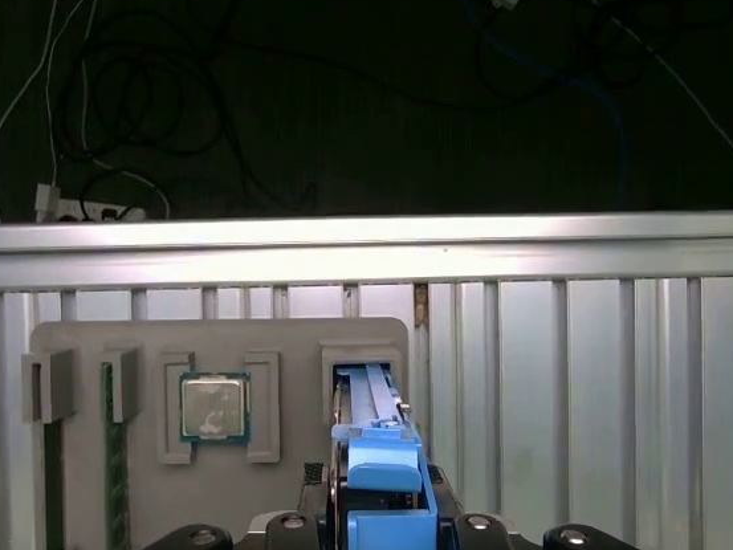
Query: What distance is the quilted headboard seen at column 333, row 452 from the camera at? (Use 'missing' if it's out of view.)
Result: missing
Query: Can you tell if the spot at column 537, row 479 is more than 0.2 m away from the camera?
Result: yes
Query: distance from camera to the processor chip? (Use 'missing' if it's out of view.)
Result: around 0.271 m
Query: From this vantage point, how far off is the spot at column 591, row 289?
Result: around 0.307 m
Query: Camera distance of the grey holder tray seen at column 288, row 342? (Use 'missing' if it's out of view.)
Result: around 0.285 m
